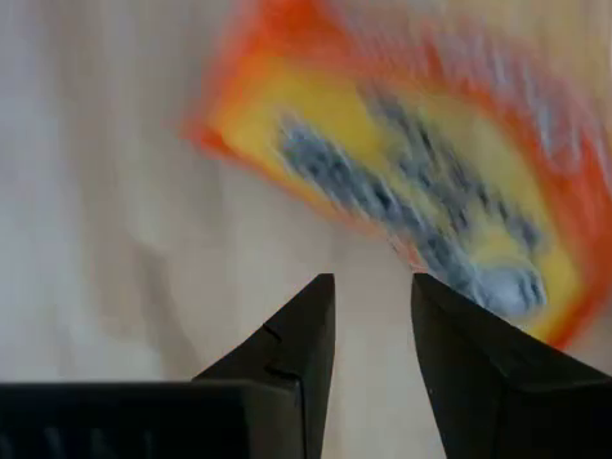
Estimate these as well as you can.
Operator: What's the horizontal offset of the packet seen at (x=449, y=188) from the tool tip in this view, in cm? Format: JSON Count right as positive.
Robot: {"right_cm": 2.3}
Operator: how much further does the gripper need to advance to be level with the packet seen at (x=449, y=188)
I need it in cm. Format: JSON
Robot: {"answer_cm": 3.4}
